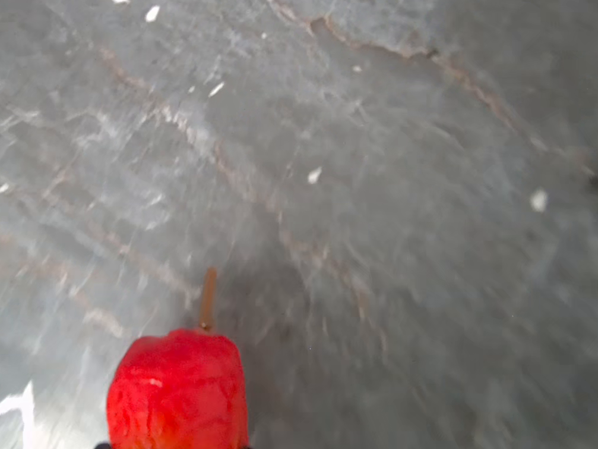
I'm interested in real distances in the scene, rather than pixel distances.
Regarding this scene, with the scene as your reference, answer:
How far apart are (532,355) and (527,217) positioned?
0.109 feet

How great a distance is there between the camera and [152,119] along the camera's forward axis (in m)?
0.12

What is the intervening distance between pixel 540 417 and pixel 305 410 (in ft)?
0.19

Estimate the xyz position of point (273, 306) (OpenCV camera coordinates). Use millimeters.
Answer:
(-9, 22, 119)

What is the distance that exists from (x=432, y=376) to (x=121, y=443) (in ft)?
0.27

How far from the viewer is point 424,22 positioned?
13.0cm

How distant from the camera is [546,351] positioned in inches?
4.93

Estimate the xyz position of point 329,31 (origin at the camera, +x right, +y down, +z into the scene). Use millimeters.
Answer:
(7, -53, 128)

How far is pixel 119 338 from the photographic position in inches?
4.48

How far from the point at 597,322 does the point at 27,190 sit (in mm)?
164

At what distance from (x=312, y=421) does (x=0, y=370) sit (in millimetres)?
99

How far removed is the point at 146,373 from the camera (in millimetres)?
76

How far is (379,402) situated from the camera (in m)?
0.12

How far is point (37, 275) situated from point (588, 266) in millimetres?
154

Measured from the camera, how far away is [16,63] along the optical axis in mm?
118

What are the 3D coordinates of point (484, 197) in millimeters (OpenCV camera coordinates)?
(46, -7, 127)

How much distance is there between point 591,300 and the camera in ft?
0.42

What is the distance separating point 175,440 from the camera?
0.235 ft
